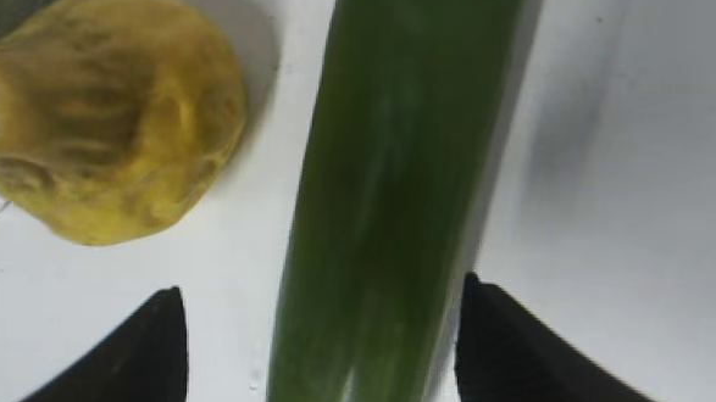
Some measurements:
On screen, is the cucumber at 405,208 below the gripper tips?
no

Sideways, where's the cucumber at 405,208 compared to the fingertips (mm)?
right 18

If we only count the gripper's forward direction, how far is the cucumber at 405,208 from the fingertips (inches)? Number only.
0.7

